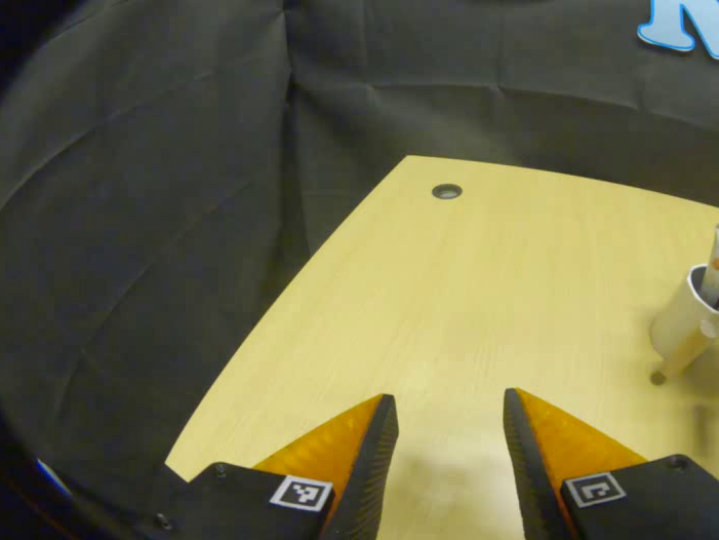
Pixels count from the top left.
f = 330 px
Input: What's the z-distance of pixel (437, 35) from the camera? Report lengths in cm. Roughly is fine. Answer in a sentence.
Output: The distance from the camera to pixel (437, 35) is 51cm.
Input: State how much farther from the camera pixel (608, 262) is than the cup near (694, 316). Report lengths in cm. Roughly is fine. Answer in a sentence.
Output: Pixel (608, 262) is farther from the camera than the cup near (694, 316) by 18cm.
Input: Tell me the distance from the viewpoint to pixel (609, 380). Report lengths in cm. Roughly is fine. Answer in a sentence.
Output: From where the picture was taken, pixel (609, 380) is about 25cm away.
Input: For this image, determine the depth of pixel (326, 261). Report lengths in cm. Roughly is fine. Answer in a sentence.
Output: The camera sees pixel (326, 261) at a depth of 50cm.
